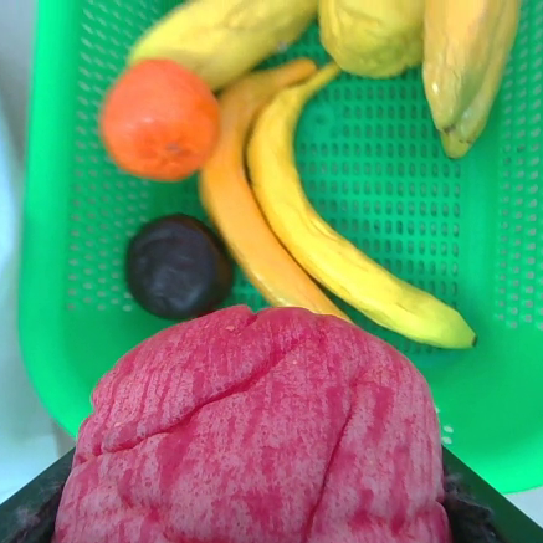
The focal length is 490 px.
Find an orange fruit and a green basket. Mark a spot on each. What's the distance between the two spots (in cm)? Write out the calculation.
Orange fruit: at (159, 114), depth ≈ 23.2 cm
Green basket: at (526, 232), depth ≈ 24.5 cm
Offset across the image ≈ 19.0 cm
Depth offset = 24.5 − 23.2 = 1.3 cm
Distance = √(offset across the image² + depth offset²) = √(19.0² + 1.3²) = 19.0 cm
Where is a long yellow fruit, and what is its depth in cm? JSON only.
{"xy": [390, 301], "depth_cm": 26.2}
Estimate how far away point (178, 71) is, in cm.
23.8
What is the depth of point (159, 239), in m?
0.26
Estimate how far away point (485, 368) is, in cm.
25.5
